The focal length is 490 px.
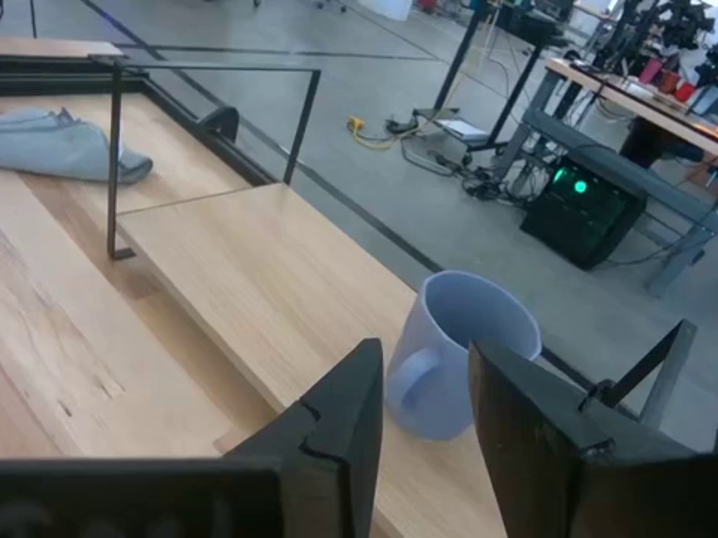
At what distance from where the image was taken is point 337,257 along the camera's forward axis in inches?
19.13

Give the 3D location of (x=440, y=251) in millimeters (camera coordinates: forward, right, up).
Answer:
(2331, 395, 83)

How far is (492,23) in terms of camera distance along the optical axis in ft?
9.289

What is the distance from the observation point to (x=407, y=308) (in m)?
0.458

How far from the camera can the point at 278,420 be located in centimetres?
6.9

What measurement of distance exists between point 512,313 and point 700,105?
2933 millimetres

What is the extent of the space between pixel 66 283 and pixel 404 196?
2.342 metres

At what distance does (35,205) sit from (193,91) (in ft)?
8.646

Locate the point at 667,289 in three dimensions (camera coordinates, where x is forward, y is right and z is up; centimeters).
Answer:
(282.3, 185.7, -12.1)

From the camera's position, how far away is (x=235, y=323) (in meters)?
0.380

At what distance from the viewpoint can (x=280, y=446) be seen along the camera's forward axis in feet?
0.200

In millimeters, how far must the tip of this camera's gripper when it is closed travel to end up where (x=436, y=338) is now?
190

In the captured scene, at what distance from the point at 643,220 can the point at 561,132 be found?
1.072 metres

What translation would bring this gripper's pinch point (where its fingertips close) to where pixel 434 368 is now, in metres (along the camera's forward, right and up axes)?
(0.188, 0.031, -0.042)

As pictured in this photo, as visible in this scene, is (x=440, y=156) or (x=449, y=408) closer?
(x=449, y=408)

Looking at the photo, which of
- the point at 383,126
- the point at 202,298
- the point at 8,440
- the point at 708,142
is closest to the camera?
the point at 8,440

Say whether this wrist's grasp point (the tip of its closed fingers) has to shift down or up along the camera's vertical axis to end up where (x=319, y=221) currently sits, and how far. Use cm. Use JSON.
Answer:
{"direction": "up", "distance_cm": 7.0}

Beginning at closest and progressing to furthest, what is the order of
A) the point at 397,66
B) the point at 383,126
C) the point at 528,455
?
the point at 528,455 < the point at 383,126 < the point at 397,66

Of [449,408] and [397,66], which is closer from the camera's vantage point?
[449,408]

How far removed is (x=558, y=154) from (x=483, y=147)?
55.9cm

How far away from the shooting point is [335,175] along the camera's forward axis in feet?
8.543

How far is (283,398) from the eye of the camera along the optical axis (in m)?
0.342

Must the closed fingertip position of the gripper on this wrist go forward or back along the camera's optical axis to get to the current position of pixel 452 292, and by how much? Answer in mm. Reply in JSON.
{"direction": "forward", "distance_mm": 241}

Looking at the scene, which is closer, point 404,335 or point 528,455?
point 528,455

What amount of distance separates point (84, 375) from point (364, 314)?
221 millimetres

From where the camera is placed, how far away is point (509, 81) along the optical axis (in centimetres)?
451.5

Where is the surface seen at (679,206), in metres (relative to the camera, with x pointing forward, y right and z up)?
(2.521, 1.725, 0.334)
